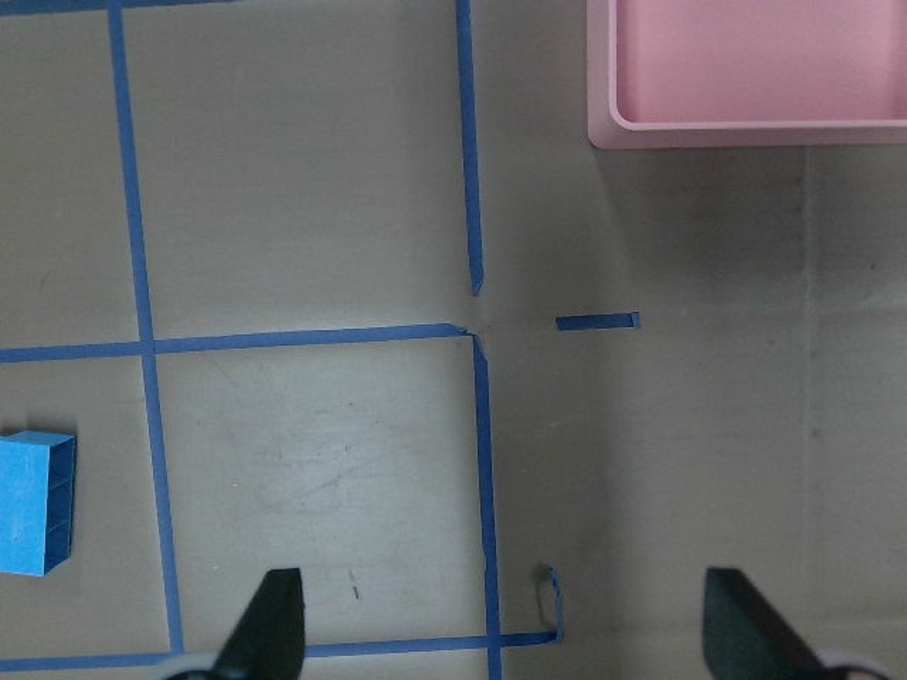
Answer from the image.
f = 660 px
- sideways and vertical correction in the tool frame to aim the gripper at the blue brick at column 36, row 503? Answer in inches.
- 12.1 in to the left / 3.4 in down.
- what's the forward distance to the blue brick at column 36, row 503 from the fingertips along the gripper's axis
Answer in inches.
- 11.1 in.
